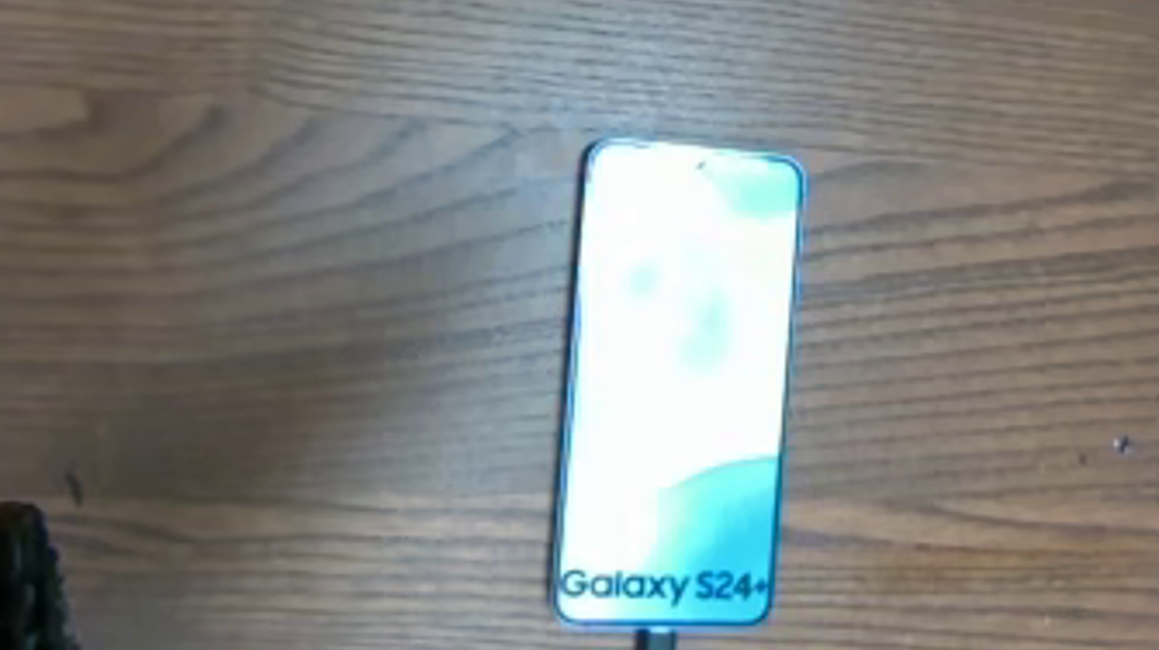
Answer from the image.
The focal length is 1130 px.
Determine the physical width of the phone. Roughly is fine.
The phone: about 7 cm.
